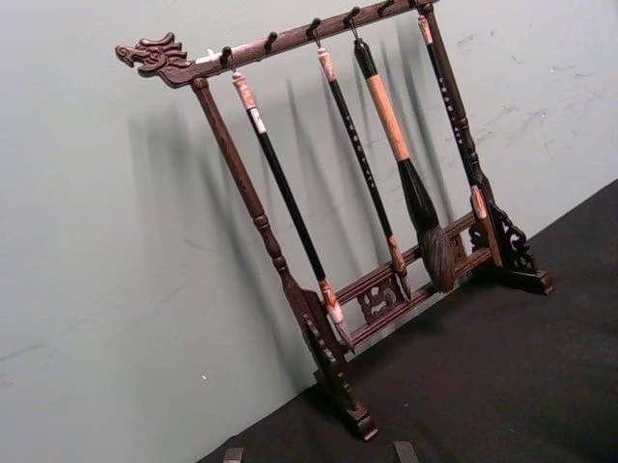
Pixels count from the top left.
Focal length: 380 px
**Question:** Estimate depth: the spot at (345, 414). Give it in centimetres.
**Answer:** 41.1cm

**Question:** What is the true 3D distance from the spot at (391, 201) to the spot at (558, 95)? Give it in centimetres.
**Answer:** 38.1cm

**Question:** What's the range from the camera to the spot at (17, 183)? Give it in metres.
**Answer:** 0.418m

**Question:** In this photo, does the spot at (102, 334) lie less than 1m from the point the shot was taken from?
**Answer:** yes

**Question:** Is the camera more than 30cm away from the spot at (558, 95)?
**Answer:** yes

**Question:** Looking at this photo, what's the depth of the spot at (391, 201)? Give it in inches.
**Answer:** 21.6in

